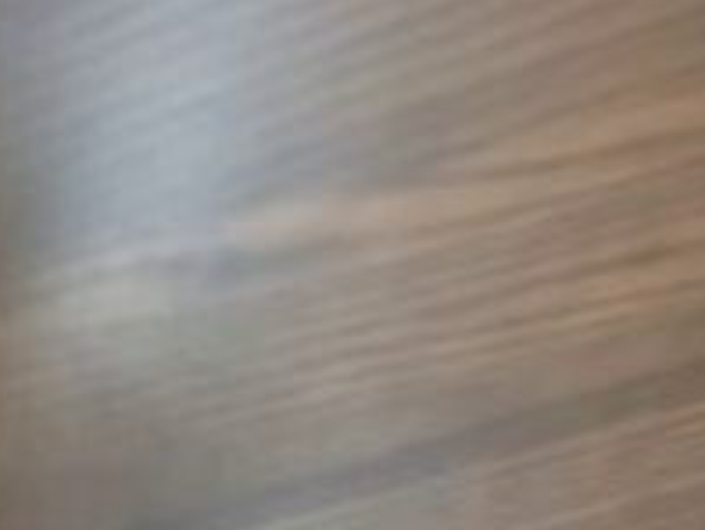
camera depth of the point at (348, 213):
12 in
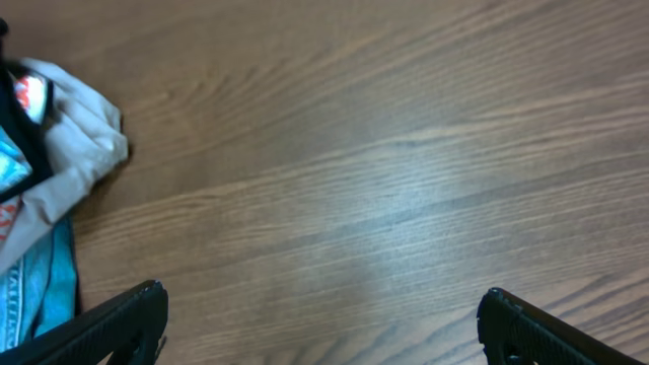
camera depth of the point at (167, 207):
13 in
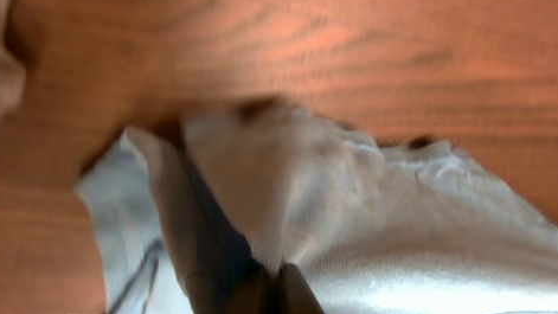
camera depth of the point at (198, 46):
8 in
